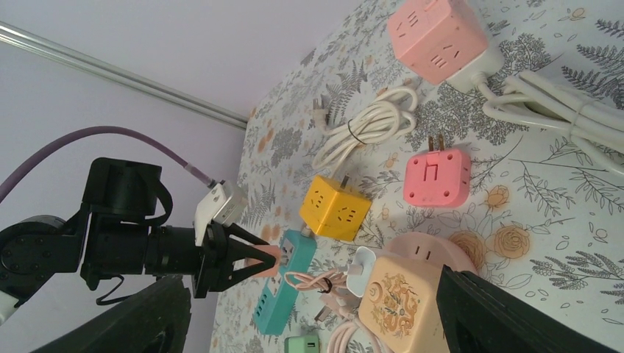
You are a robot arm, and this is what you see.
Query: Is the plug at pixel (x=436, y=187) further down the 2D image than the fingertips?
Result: No.
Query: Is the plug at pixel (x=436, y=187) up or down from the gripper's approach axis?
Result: Move down.
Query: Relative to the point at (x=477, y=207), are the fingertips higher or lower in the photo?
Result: The fingertips are lower in the photo.
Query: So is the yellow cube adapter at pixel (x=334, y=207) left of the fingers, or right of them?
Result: From what I can see, right.
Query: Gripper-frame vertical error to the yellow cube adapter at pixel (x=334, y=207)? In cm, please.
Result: You'd move 11.7 cm down.
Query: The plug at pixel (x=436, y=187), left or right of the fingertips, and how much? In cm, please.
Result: 11.2 cm right or so.
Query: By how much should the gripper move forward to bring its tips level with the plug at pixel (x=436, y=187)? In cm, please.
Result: Looks like 20.3 cm.
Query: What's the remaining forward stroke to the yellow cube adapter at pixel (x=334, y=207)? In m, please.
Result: 0.248 m or so.
